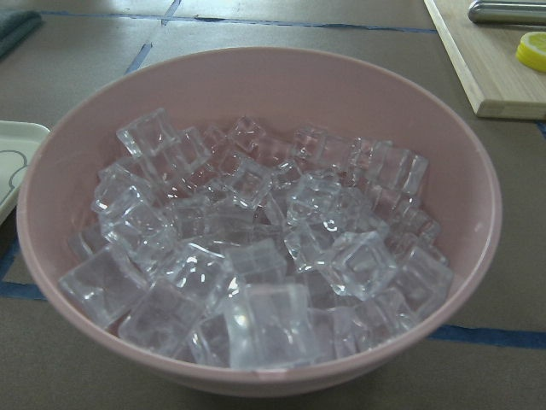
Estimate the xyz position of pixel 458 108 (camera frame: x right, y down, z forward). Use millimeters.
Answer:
(173, -93, 371)

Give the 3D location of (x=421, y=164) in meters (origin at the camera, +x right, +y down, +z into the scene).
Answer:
(0.079, -0.023, 0.211)

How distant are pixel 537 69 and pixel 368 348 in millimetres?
380

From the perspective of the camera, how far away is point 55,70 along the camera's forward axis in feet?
1.358

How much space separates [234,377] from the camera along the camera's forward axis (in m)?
0.110

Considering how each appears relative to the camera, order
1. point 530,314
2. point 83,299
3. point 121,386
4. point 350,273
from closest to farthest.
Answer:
point 83,299 → point 350,273 → point 121,386 → point 530,314

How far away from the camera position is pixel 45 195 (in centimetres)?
17.1

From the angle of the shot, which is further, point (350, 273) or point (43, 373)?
point (43, 373)

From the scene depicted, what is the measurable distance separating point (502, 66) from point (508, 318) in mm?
278

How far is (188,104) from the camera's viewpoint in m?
0.241

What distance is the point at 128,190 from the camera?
186 millimetres

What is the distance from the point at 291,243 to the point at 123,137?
4.27 inches

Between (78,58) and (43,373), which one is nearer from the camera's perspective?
(43,373)

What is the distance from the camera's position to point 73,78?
403 millimetres

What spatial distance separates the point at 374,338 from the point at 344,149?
0.129 meters

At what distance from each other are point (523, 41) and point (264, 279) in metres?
0.396

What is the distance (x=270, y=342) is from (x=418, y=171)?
0.427ft

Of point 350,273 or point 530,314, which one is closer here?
point 350,273

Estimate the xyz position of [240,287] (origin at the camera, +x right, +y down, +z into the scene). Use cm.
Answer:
(-1.3, 3.1, 15.5)

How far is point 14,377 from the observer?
0.660ft

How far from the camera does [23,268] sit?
9.70 inches

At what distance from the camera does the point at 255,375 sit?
0.111 meters

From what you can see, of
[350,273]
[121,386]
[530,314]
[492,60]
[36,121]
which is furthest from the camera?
[492,60]
